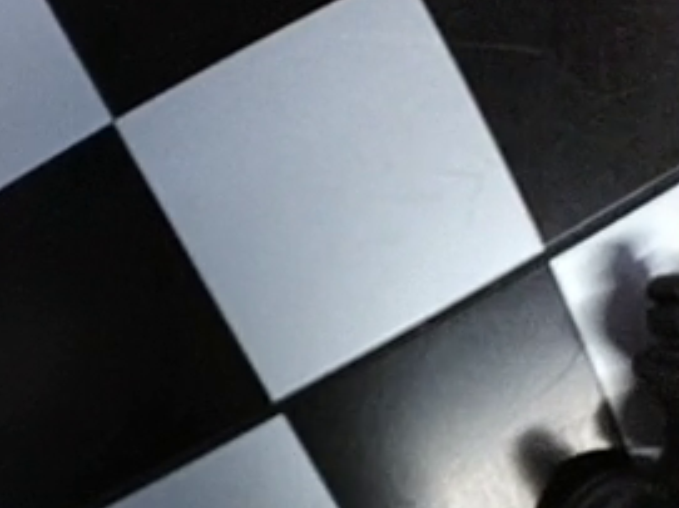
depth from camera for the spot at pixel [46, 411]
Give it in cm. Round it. 8 cm
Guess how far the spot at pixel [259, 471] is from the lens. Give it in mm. 85 mm
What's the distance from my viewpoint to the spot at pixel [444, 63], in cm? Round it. 8 cm
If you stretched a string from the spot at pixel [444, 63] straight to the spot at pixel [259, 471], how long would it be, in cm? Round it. 4 cm
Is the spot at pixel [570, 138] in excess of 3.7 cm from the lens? yep
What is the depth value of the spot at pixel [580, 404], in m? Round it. 0.09 m
